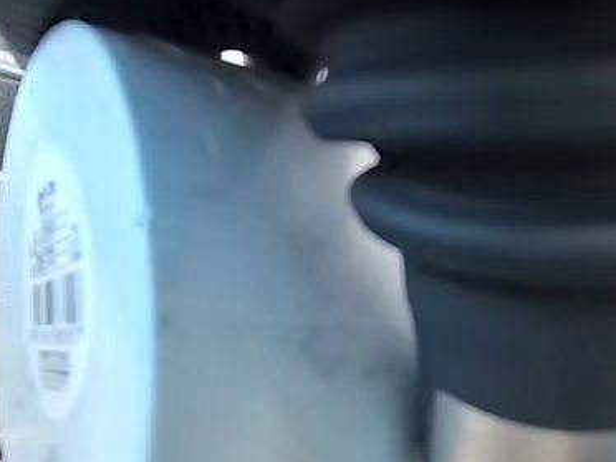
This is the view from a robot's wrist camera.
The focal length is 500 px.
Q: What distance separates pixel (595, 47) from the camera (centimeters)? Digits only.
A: 4.9
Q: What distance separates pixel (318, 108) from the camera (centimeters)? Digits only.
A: 6.1
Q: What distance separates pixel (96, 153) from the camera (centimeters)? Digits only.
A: 6.1
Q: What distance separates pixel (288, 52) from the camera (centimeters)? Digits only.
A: 7.4
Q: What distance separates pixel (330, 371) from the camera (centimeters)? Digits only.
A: 6.2
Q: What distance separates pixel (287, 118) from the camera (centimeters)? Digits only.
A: 7.0
